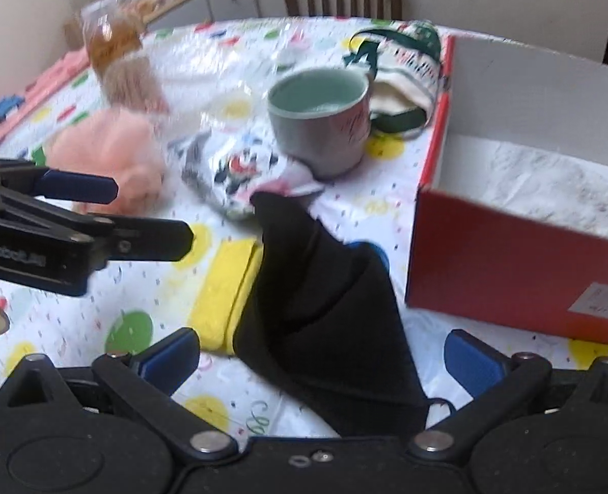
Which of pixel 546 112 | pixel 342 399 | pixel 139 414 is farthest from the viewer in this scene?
pixel 546 112

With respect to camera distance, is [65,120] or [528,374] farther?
[65,120]

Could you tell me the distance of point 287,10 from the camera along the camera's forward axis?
118.9 centimetres

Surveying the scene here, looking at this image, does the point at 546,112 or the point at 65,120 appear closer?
the point at 546,112

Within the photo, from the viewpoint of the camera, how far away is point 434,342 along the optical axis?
8.83 inches

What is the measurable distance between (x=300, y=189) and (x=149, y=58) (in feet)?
0.822

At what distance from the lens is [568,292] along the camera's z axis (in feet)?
0.552

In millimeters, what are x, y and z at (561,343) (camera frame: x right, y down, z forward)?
(169, 65, 204)

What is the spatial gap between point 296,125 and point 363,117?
57 mm

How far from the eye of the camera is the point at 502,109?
0.303m

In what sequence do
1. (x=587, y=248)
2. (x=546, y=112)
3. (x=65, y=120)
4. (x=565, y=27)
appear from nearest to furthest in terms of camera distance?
(x=587, y=248) → (x=546, y=112) → (x=65, y=120) → (x=565, y=27)

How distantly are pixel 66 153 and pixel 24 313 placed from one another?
6.28 inches

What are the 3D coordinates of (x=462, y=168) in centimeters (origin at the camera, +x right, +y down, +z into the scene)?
(14.1, -7.1, 31.5)

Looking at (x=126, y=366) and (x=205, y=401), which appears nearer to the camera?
(x=126, y=366)

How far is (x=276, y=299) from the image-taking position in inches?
9.00

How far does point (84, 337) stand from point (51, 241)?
203mm

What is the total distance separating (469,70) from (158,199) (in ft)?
1.034

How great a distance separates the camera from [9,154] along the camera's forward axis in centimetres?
53.6

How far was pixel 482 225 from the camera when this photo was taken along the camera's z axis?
157 millimetres

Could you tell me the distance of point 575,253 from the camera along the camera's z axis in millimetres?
143

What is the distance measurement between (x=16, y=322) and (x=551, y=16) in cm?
147.3

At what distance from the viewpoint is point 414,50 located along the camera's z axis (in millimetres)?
377

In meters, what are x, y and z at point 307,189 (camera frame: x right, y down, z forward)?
(0.003, -0.047, 0.309)
